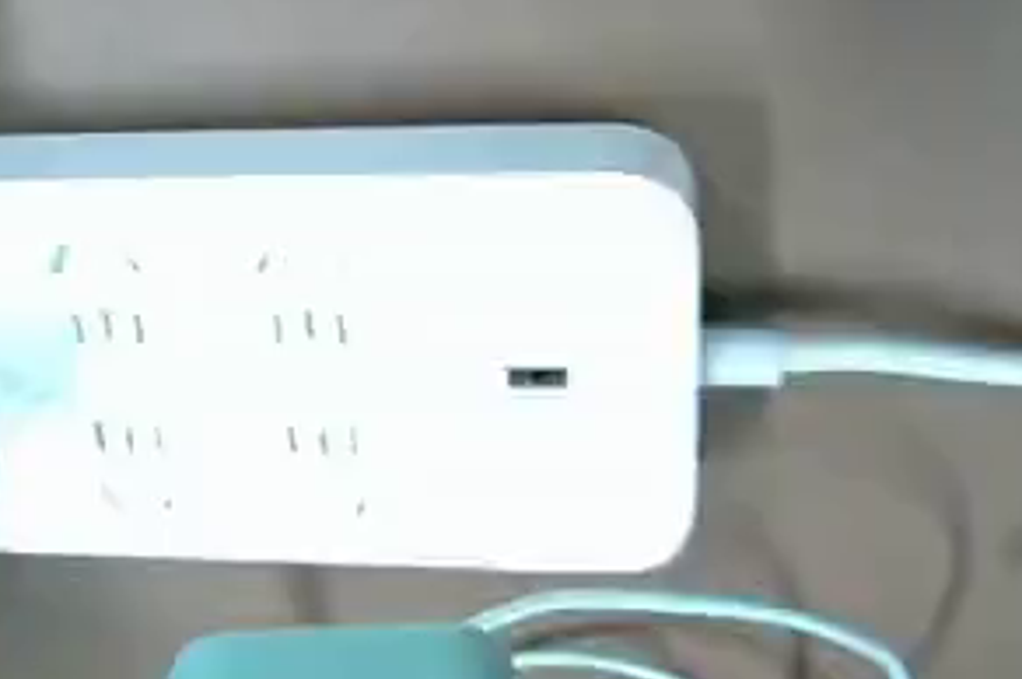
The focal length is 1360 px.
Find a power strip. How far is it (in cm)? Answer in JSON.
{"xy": [383, 344], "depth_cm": 25.9}
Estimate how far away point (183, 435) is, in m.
0.274
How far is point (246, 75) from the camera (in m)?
0.268
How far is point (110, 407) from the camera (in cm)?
27.4
